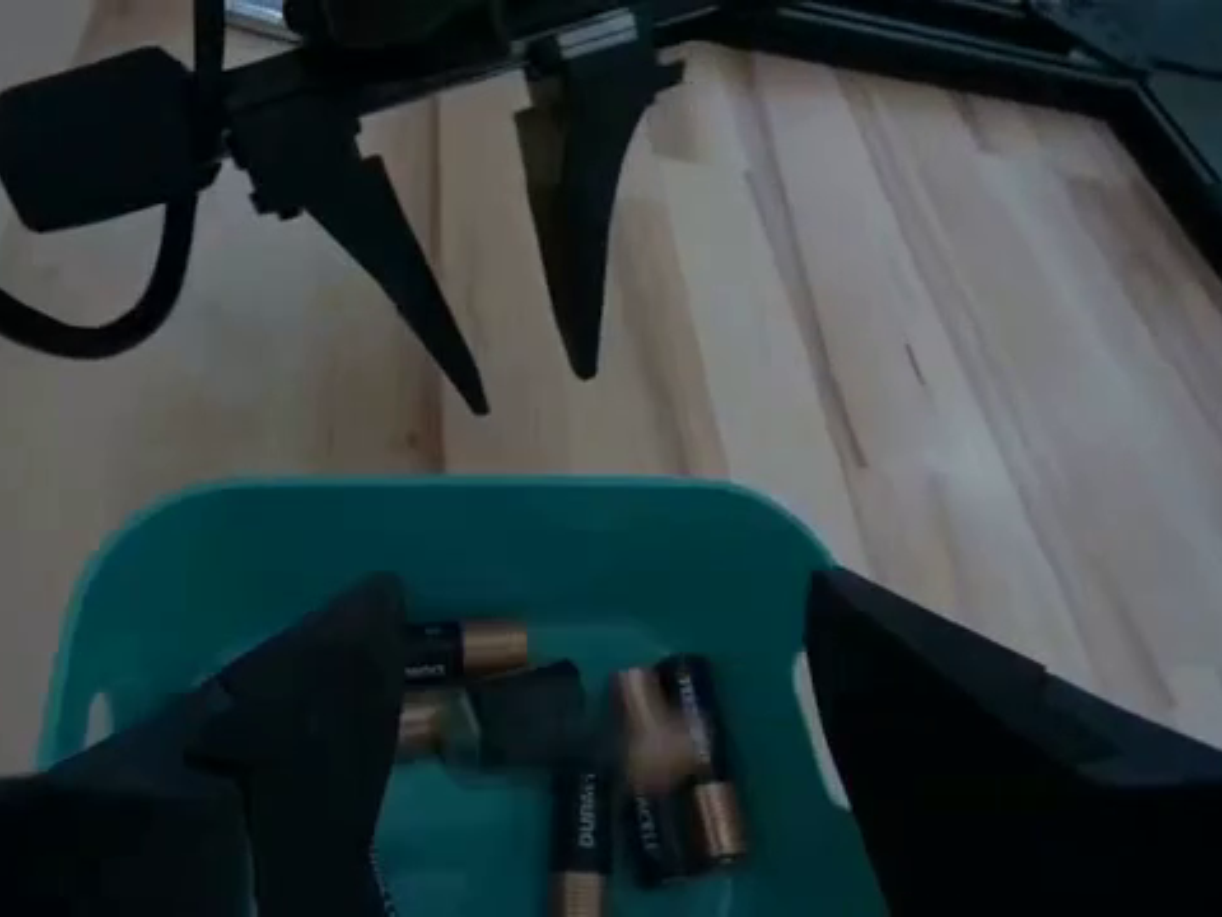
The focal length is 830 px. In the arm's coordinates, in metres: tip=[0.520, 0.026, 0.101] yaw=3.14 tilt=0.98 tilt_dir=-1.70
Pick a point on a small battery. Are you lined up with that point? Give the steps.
Small battery: pixel (584, 788)
Where the gripper would land, going straight down: (471, 795)
Error right in the picture ≈ 0.025 m
Error up in the picture ≈ 0.001 m
Picture right, in the arm's axes = (cos(yaw), sin(yaw)) = (cos(3.14), sin(3.14)) = (-1.000, 0.002)
Picture up, in the arm's axes = (-sin(yaw), cos(yaw)) = (-0.002, -1.000)
Move = error right × picture right + error up × picture up = 0.025 × (-1.000, 0.002) + 0.001 × (-0.002, -1.000) = (-0.025, -0.001) m
Goal = tip + move = (0.520, 0.026) + (-0.025, -0.001) = (0.495, 0.025) m
Distance to move = √((-0.025)² + (-0.001)²) = 0.025 m
Lined up (within 0.02 m)? 0.025 ≥ 0.02, so no
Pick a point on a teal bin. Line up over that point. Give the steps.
Teal bin: pixel (650, 569)
Where the gripper would land, going straight down: (471, 795)
Error right in the picture ≈ 0.039 m
Error up in the picture ≈ 0.049 m
Picture right, in the arm's axes = (cos(yaw), sin(yaw)) = (cos(3.14), sin(3.14)) = (-1.000, 0.002)
Picture up, in the arm's axes = (-sin(yaw), cos(yaw)) = (-0.002, -1.000)
Move = error right × picture right + error up × picture up = 0.039 × (-1.000, 0.002) + 0.049 × (-0.002, -1.000) = (-0.039, -0.049) m
Goal = tip + move = (0.520, 0.026) + (-0.039, -0.049) = (0.481, -0.023) m
Distance to move = √((-0.039)² + (-0.049)²) = 0.063 m
Lined up before the move (within 0.02 m)? 0.063 ≥ 0.02, so no
